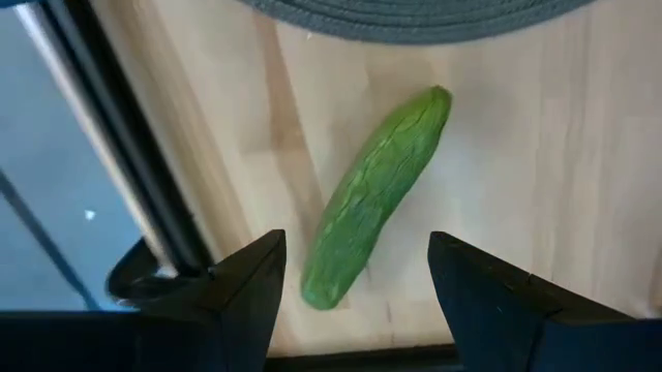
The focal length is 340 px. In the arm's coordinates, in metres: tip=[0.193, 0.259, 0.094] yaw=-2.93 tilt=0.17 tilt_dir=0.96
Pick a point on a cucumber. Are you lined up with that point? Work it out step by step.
Cucumber: pixel (374, 193)
Spot straight below the gripper: (370, 166)
Error right in the image ~ 0.004 m
Error up in the image ~ -0.015 m
Image right, in the arm's axes = (cos(yaw), sin(yaw)) = (cos(-2.93), sin(-2.93)) = (-0.978, -0.210)
Image up, in the arm's axes = (-sin(yaw), cos(yaw)) = (0.210, -0.978)
Move = error right * image right + error up * image up = 0.004 * (-0.978, -0.210) + (-0.015) * (0.210, -0.978) = (-0.007, 0.014) m
Goal = tip + move = (0.193, 0.259) + (-0.007, 0.014) = (0.186, 0.273) m
Length of the move = sqrt((-0.007)**2 + 0.014**2) = 0.016 m
Lined up (within 0.02 m)? 0.016 < 0.02, so yes
